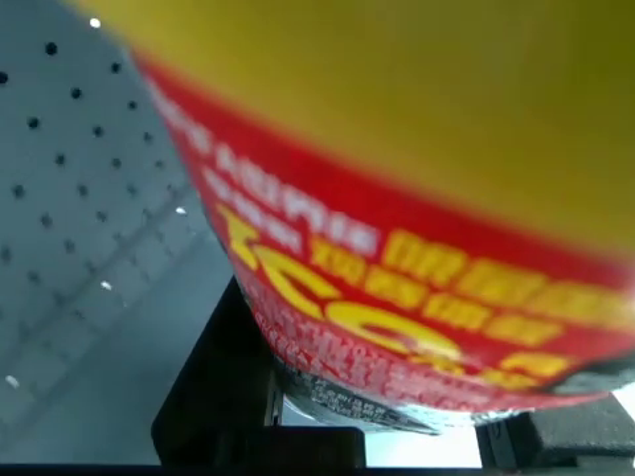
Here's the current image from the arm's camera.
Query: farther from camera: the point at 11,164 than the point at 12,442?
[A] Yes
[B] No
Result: B
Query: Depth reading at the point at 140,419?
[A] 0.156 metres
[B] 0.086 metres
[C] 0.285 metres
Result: C
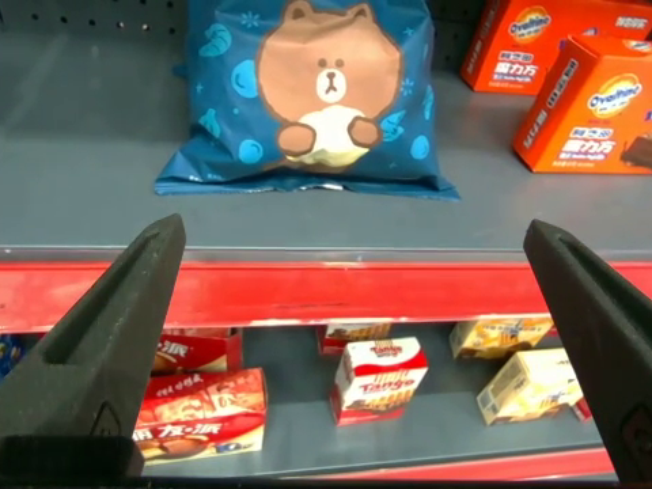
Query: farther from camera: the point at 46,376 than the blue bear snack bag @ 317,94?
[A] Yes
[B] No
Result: B
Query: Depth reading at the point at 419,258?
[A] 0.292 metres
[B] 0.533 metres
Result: A
